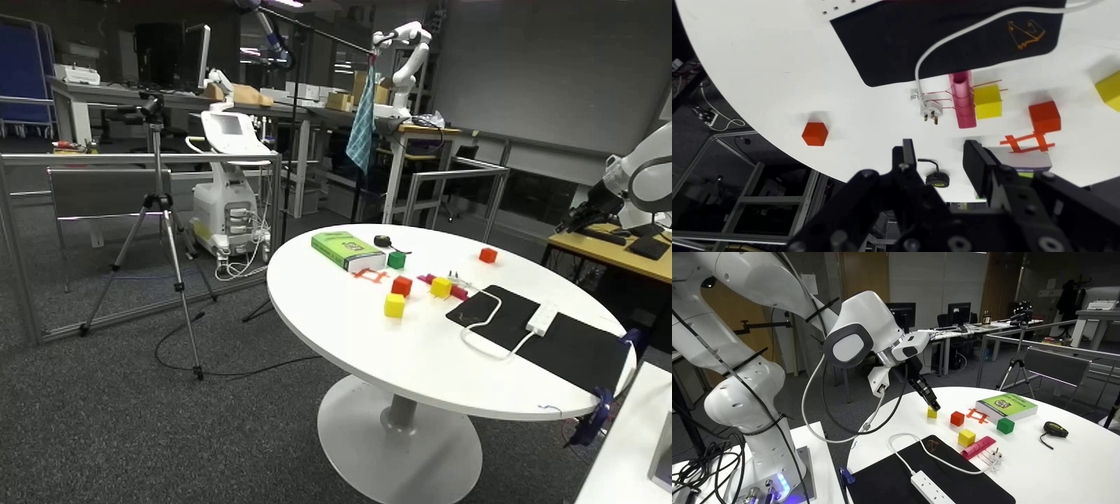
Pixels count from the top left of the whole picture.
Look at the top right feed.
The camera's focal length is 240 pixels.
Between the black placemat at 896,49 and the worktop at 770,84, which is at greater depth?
The worktop.
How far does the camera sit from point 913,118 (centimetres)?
~62.1 cm.
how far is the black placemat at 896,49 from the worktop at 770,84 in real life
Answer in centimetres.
~32.8 cm.
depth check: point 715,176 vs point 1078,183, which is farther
Point 715,176.
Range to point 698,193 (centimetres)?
~306.9 cm.
